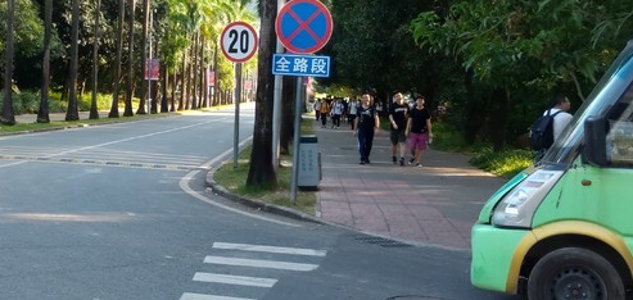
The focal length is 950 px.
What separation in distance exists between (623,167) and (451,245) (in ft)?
14.4

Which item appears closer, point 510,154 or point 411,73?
point 510,154

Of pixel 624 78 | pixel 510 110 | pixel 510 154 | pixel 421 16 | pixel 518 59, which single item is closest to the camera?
pixel 624 78

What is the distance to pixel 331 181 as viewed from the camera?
62.3 ft

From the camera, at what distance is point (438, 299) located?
28.0 feet

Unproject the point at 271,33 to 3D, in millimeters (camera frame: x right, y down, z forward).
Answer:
(-774, -1993, 16310)

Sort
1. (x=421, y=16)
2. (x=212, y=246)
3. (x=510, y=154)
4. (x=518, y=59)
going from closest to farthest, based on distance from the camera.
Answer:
(x=212, y=246)
(x=518, y=59)
(x=421, y=16)
(x=510, y=154)

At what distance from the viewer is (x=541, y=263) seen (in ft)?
24.6

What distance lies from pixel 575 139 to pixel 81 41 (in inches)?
2000

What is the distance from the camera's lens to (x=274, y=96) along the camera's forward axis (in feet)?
60.4

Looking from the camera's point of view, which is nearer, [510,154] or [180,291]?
[180,291]

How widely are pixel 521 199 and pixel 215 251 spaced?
3715 mm

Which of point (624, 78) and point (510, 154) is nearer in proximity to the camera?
point (624, 78)

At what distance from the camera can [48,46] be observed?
132 ft

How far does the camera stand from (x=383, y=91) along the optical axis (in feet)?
163

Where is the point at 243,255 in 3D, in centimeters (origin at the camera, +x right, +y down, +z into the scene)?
(-77, 111, 1003)

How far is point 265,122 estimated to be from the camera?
53.1 feet

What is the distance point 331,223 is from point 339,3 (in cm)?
2590

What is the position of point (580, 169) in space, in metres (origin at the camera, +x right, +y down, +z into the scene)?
(1.94, 0.14, 7.47)

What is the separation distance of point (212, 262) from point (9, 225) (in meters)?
2.97

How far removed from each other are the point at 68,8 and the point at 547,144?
1728 inches

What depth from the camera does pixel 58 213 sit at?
12.2 meters

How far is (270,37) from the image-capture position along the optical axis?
53.5 feet
